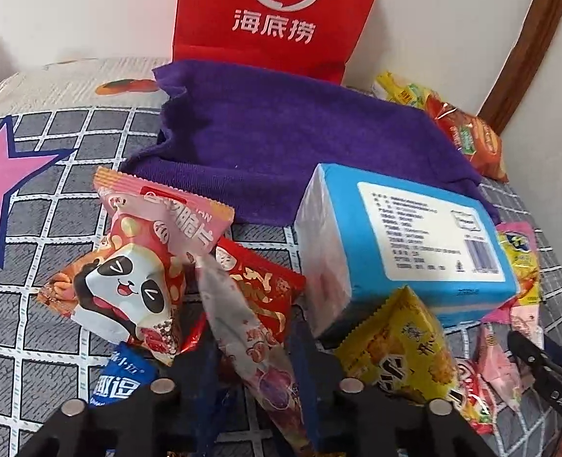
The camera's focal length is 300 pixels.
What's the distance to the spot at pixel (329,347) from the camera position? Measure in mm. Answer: 158 mm
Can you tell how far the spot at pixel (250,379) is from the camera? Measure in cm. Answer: 9.7 cm
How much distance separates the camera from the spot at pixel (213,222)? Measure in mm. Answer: 158 mm
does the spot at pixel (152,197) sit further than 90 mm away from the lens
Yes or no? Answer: Yes
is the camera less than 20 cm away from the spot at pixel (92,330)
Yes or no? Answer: Yes
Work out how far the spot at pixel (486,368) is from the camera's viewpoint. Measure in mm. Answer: 155 mm
